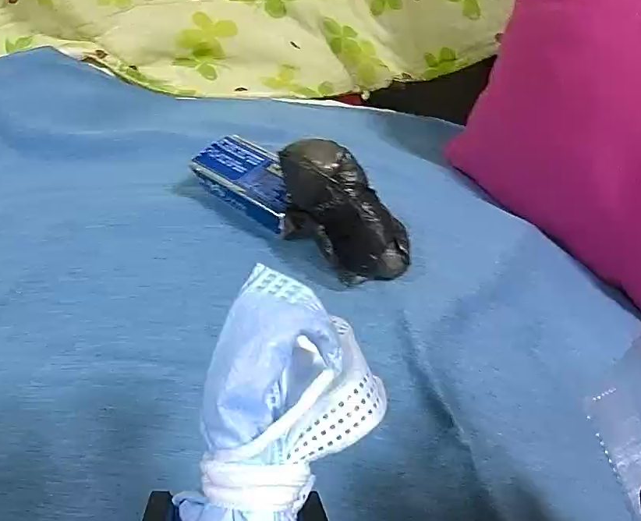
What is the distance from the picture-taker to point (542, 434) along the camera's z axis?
0.266 meters

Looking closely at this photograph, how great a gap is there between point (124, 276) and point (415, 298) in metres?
0.200

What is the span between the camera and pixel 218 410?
9.1cm

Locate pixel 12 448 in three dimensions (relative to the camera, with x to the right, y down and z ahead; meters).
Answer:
(-0.152, 0.088, 0.188)

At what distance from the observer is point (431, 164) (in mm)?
574

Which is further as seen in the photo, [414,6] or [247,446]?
[414,6]

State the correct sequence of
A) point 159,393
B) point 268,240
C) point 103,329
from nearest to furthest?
1. point 159,393
2. point 103,329
3. point 268,240

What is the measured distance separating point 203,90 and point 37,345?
56.1 cm

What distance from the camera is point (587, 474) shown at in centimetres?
25.0

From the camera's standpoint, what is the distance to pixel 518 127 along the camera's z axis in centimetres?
47.8

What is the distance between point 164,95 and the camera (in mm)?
604

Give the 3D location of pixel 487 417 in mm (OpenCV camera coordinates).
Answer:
(103, 87, 264)

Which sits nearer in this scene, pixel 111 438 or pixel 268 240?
pixel 111 438

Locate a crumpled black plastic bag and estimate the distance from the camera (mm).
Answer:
(347, 215), 315 mm

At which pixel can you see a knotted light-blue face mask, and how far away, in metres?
(277,395), 0.092 metres

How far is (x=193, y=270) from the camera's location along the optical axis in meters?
0.321

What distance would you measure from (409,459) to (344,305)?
11.5 cm

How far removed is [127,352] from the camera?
0.254m

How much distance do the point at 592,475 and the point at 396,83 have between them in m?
0.755

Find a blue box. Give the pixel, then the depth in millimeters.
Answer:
(242, 176), 357 millimeters
